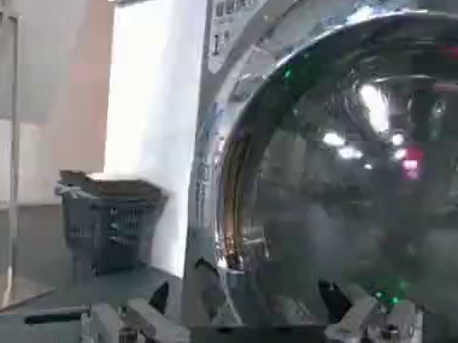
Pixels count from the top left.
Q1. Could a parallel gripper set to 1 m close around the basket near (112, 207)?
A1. yes

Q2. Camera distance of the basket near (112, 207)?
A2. 167.0 cm

